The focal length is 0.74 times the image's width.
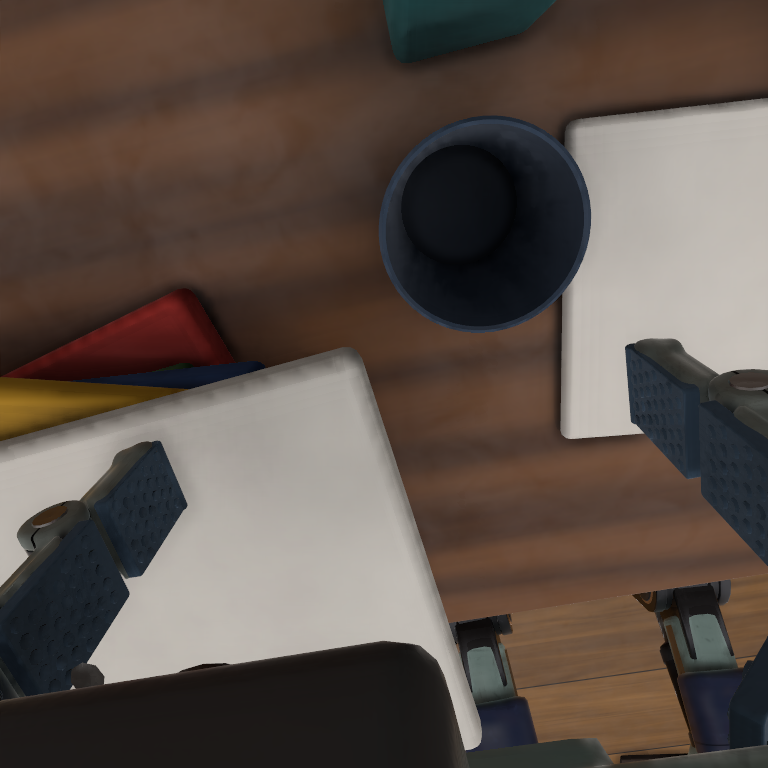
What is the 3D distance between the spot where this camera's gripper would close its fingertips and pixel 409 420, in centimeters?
14.8

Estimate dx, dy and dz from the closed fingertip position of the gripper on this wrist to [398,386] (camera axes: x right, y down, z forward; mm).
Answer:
(6, -12, 140)

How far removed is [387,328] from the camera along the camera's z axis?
30.0cm

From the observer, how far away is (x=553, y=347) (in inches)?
11.85

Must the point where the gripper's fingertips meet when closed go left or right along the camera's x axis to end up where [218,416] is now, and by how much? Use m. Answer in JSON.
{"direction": "left", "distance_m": 0.060}

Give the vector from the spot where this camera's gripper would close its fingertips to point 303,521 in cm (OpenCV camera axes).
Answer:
(-3.3, 3.8, 4.5)

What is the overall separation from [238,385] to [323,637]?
0.115 meters

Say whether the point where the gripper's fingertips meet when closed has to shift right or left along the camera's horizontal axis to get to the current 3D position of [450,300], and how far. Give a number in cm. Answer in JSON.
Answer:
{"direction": "right", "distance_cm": 2.3}

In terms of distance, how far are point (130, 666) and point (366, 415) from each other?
15.9 centimetres

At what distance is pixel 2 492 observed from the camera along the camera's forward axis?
216 millimetres

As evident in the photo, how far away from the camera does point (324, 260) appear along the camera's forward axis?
0.943ft

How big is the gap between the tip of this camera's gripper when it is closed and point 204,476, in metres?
0.081

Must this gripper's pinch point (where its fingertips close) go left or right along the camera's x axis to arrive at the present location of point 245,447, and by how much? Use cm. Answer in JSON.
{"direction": "left", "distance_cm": 5.2}

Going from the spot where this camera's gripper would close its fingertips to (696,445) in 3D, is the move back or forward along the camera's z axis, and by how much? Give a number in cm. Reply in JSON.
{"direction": "back", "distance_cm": 3.8}

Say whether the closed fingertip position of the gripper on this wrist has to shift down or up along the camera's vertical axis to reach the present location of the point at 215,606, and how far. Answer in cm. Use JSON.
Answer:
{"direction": "down", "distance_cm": 7.7}

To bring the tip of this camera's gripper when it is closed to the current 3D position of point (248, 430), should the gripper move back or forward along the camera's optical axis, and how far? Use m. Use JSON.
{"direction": "forward", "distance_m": 0.032}

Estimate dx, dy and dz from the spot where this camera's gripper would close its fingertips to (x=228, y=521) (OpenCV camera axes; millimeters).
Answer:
(-61, 39, 46)

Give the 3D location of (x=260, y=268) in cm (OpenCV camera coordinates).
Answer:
(-6.3, -5.8, 29.0)

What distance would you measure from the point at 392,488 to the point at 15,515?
14.5 centimetres

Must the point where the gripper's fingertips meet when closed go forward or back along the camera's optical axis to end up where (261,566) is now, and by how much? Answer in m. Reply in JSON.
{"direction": "forward", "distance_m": 0.054}
